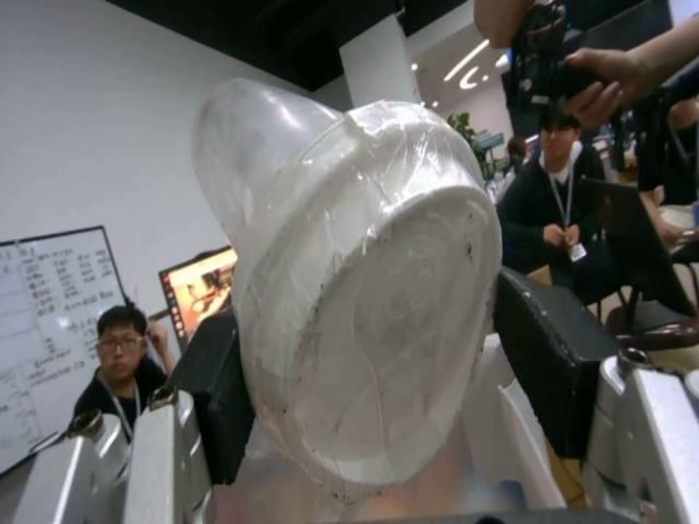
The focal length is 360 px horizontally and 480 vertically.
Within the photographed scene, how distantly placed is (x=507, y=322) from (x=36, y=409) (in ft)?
8.620

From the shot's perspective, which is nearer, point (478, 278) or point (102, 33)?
point (478, 278)

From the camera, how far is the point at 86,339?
7.324 feet

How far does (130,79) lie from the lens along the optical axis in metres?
2.856

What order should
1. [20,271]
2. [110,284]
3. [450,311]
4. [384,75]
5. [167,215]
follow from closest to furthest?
[450,311]
[20,271]
[110,284]
[167,215]
[384,75]

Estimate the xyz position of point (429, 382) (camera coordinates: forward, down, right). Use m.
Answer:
(0.126, 0.031, 0.029)

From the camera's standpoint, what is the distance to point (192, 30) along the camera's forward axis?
3526mm

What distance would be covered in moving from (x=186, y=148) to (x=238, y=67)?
53.33 inches

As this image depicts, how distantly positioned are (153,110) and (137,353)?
80.87 inches

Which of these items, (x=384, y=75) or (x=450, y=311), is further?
(x=384, y=75)

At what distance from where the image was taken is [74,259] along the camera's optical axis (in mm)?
2244

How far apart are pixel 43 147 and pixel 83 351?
1005 millimetres

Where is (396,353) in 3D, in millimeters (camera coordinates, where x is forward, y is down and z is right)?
(118, 22, 16)

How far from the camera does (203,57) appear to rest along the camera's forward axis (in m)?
3.652

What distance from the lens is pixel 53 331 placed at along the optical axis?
208.3 cm

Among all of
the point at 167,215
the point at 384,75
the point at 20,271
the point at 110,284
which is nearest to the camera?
the point at 20,271

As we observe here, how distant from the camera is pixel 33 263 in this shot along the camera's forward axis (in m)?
2.046

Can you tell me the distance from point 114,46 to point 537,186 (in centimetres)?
316.7

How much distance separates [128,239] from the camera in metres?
2.602

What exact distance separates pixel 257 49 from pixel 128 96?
2.059 meters

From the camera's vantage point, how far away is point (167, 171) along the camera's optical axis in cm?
300.0

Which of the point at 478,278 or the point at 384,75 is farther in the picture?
the point at 384,75

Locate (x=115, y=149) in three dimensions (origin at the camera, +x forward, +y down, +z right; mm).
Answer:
(2639, -656, -1750)
